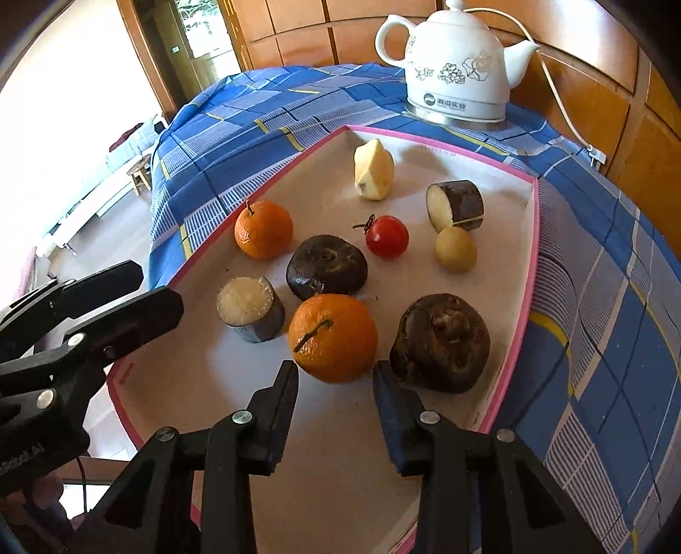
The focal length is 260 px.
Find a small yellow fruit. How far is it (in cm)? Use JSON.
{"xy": [455, 249], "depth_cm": 13.5}
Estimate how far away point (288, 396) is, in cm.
9.6
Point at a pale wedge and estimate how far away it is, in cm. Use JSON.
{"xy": [374, 171], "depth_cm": 16.8}
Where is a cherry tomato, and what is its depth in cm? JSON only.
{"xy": [387, 237], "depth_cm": 14.6}
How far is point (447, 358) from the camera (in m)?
0.10
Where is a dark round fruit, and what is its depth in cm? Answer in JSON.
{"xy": [325, 266], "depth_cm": 13.4}
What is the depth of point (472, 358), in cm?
10.1
